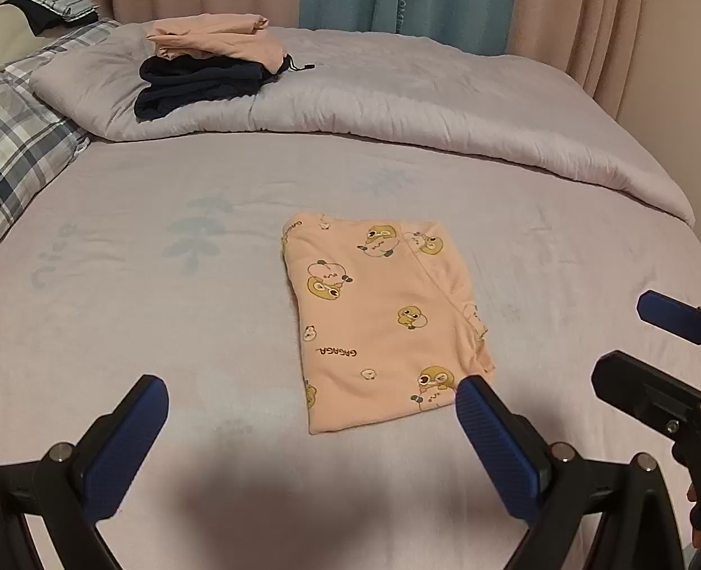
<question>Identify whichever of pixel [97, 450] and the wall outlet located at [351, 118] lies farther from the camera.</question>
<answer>wall outlet not visible</answer>
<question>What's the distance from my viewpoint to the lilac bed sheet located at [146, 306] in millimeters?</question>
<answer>322 millimeters</answer>
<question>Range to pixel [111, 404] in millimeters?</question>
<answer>247 millimeters</answer>
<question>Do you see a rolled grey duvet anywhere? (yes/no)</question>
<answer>yes</answer>
